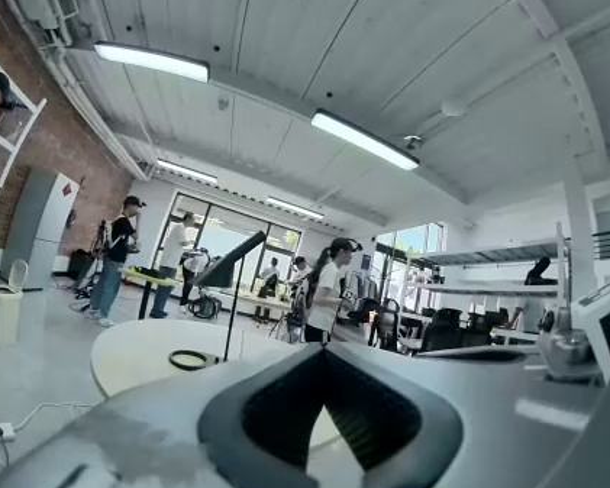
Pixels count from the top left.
From the viewpoint of this shot, is the spot at pixel <297, 190> under 7 metres away? Answer: Yep.
The spot at pixel <258, 257> or the spot at pixel <448, 207>: which one is nearer the camera? Reply in plain English. Answer: The spot at pixel <448, 207>.
So how far away from us is the spot at pixel <197, 303> in this picture? No need to be exact. Reply in plain English. Answer: I'd say 3.7 metres.
